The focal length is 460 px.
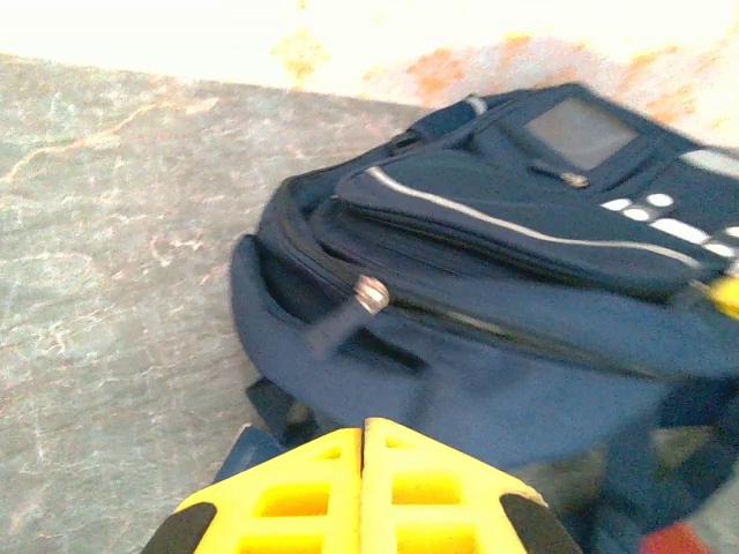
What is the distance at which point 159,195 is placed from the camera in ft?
1.217

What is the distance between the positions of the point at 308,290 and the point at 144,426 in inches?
5.52

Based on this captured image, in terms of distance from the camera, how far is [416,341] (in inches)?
8.16

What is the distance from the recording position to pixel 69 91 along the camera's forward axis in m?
0.421

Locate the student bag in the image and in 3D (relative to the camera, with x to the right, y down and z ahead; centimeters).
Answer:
(508,287), at (6.6, 0.5, 20.8)

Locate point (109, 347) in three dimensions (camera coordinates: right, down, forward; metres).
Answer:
(-0.167, 0.046, 0.295)

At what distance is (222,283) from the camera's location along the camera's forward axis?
336 mm

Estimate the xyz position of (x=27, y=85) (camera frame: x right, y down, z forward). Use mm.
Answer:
(-311, -178, 415)

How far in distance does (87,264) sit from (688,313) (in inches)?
14.47

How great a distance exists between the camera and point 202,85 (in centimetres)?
45.7

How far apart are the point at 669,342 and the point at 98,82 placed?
0.505 m

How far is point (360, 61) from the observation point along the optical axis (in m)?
0.465

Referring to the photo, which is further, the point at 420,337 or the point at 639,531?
the point at 639,531

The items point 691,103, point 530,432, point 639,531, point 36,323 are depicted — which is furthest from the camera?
point 691,103

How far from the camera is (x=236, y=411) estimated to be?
11.28 inches

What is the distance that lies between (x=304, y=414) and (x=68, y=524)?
13.5cm

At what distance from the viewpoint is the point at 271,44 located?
17.53 inches

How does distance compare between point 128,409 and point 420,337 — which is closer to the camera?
point 420,337
